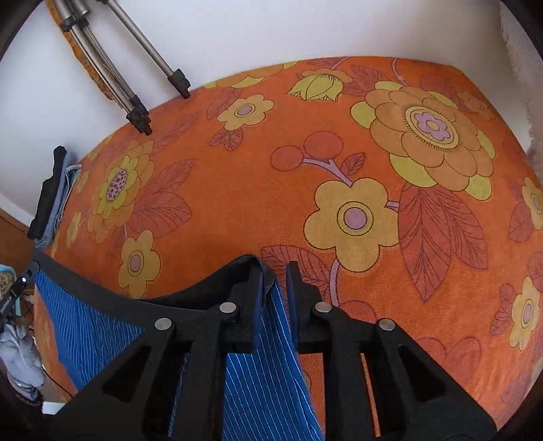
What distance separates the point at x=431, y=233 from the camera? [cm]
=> 11.7 centimetres
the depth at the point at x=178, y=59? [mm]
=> 240 millimetres
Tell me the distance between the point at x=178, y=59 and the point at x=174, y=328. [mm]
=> 357 millimetres
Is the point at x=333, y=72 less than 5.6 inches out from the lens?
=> no
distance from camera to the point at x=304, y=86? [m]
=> 0.218 metres
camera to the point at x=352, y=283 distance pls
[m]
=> 0.120 metres
